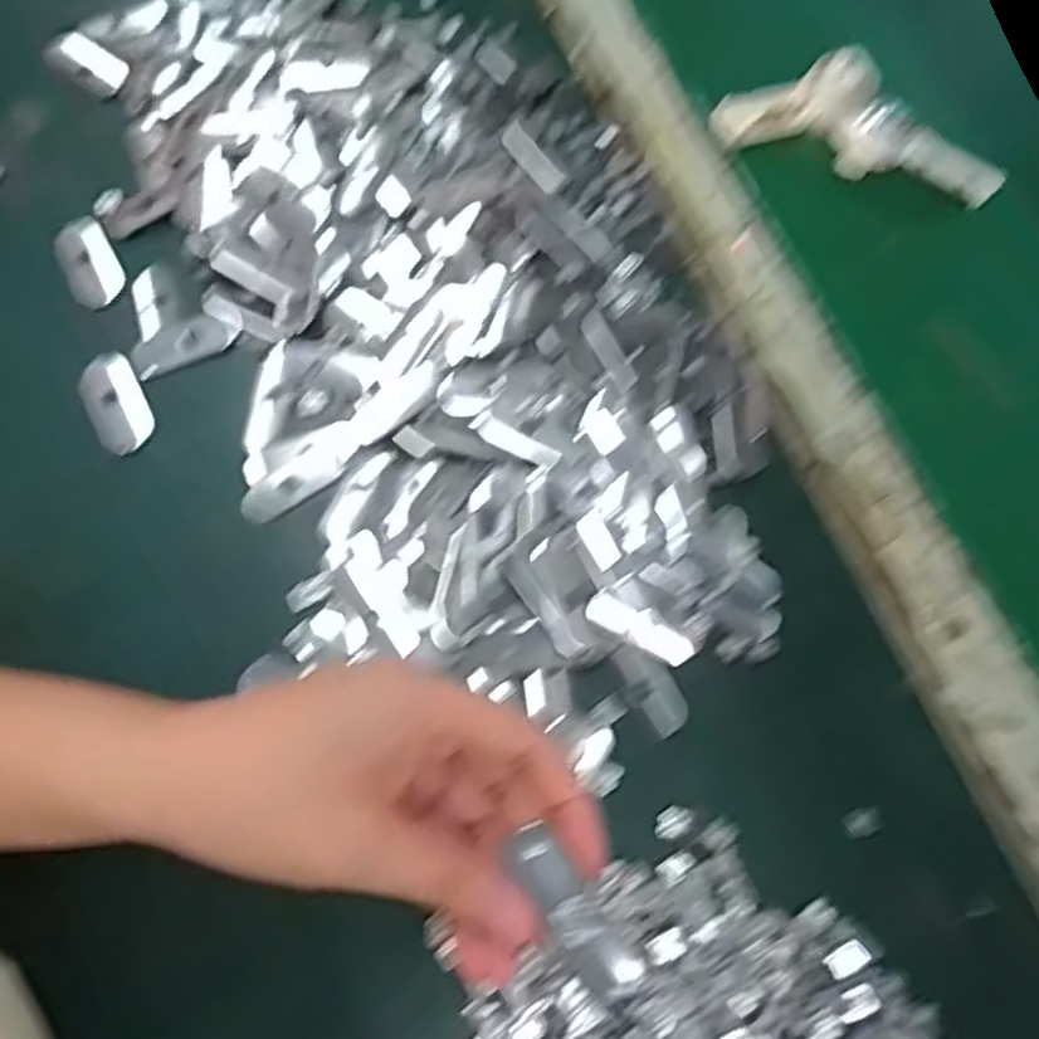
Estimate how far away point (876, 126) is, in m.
0.492
